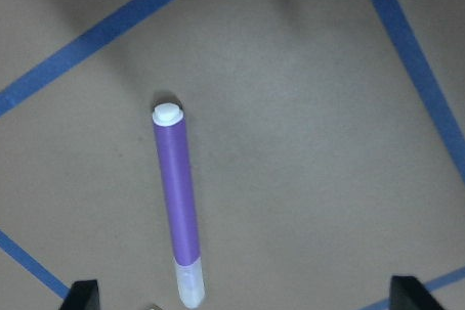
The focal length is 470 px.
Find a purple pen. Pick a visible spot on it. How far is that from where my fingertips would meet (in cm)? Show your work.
Where the fingertips would meet: pixel (241, 288), depth ~ 16.0 cm
Purple pen: pixel (168, 116), depth ~ 22.2 cm
Ahead = object depth - fingertip depth = 22.2 - 16.0 = 6.2 cm
Right of the fingertips ~ -2.9 cm
Down from the fingertips ~ -5.9 cm
Total distance = sqrt(ahead**2 + right**2 + down**2) = sqrt(6.2**2 + (-2.9)**2 + (-5.9)**2) = 9.0 cm
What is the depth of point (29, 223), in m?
0.269
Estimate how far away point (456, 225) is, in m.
0.270
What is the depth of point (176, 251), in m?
0.265
